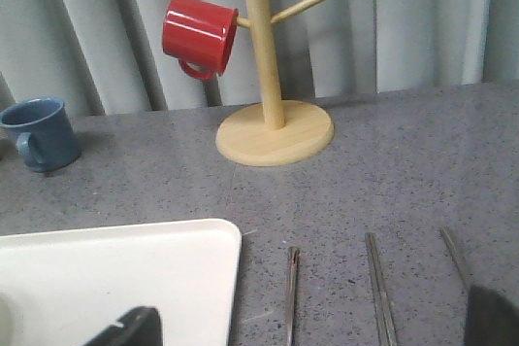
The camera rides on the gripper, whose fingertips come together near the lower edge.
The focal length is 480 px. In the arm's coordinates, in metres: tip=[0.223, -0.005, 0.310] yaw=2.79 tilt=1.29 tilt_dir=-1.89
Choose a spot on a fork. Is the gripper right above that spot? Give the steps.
Fork: pixel (290, 335)
Going straight down, the gripper lands: below the image
Gap right in the image ~ -0.043 m
Gap up in the image ~ 0.158 m
Image right, in the arm's axes = (cos(yaw), sin(yaw)) = (cos(2.79), sin(2.79)) = (-0.939, 0.344)
Image up, in the arm's axes = (-sin(yaw), cos(yaw)) = (-0.344, -0.939)
Move = gap right * image right + gap up * image up = -0.043 * (-0.939, 0.344) + 0.158 * (-0.344, -0.939) = (-0.014, -0.163) m
Target = tip + move = (0.223, -0.005) + (-0.014, -0.163) = (0.209, -0.168) m
Distance to move = sqrt((-0.014)**2 + (-0.163)**2) = 0.164 m
Lined up (within 0.02 m)? 0.164 >= 0.02, so no
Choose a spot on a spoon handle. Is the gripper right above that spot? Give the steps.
Spoon handle: pixel (454, 255)
Going straight down, the gripper lands: below the image
Gap right in the image ~ 0.097 m
Gap up in the image ~ 0.233 m
Image right, in the arm's axes = (cos(yaw), sin(yaw)) = (cos(2.79), sin(2.79)) = (-0.939, 0.344)
Image up, in the arm's axes = (-sin(yaw), cos(yaw)) = (-0.344, -0.939)
Move = gap right * image right + gap up * image up = 0.097 * (-0.939, 0.344) + 0.233 * (-0.344, -0.939) = (-0.171, -0.185) m
Target = tip + move = (0.223, -0.005) + (-0.171, -0.185) = (0.052, -0.190) m
Distance to move = sqrt((-0.171)**2 + (-0.185)**2) = 0.252 m
Lined up (within 0.02 m)? 0.252 >= 0.02, so no
